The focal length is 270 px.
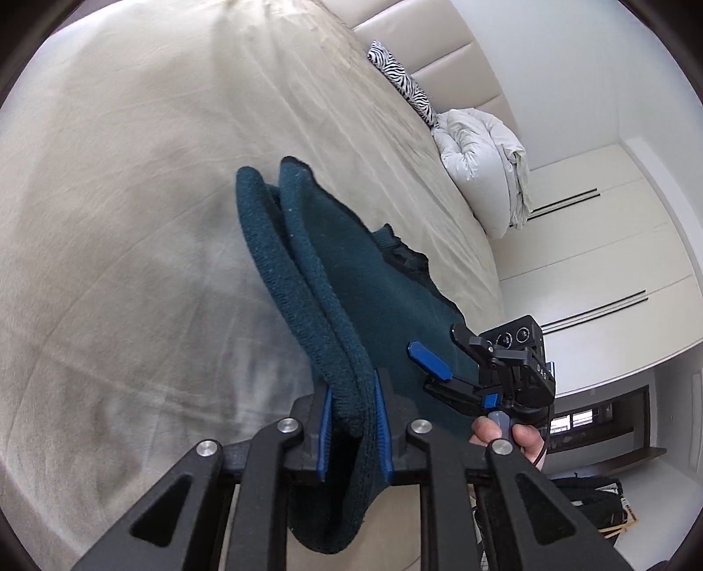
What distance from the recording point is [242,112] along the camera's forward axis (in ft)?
0.626

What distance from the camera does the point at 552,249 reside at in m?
1.711

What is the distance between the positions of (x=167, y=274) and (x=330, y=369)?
0.101 metres

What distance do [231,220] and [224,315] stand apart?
66 millimetres

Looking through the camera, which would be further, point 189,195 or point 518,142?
point 518,142

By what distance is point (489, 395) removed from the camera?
25.3cm

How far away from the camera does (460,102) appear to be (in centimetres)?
129.0

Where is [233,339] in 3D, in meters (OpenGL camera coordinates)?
(-0.068, -0.021, -0.145)

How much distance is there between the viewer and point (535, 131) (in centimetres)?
150.1

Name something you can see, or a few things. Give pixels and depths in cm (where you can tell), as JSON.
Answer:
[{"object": "dark teal knit garment", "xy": [351, 280]}, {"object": "white duvet", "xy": [483, 162], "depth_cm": 100.9}, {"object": "beige bed", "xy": [132, 219], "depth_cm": 10.6}, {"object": "zebra-print pillow", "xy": [405, 79], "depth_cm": 101.1}]

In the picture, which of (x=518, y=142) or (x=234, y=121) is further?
(x=518, y=142)

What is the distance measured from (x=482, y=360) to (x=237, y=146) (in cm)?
29.1

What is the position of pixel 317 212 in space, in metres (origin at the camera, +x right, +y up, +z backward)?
(-0.029, 0.077, -0.220)

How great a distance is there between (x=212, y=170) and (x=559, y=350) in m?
2.133

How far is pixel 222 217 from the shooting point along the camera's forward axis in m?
0.158

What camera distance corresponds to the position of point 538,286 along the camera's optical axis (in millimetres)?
1742

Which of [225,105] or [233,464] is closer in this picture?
[233,464]

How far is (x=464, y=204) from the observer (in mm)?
1119
